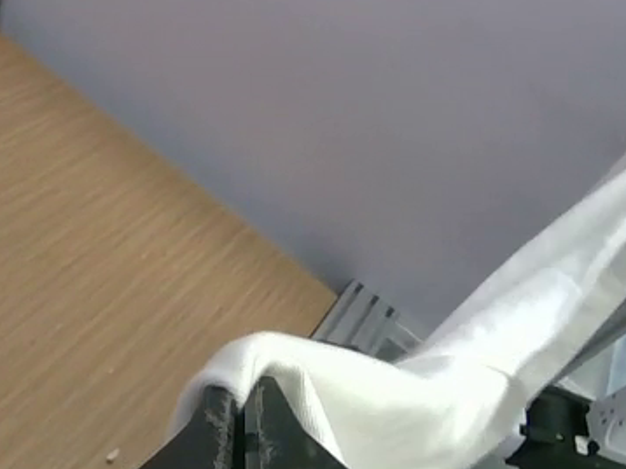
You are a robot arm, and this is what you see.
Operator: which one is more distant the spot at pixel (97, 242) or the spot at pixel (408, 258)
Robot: The spot at pixel (408, 258)
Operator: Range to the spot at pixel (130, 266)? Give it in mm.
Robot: Approx. 875 millimeters
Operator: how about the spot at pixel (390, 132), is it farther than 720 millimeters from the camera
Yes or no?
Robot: Yes
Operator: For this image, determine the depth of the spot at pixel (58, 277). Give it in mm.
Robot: Approx. 812 millimeters
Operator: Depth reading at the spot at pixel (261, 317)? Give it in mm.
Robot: Approx. 928 millimeters
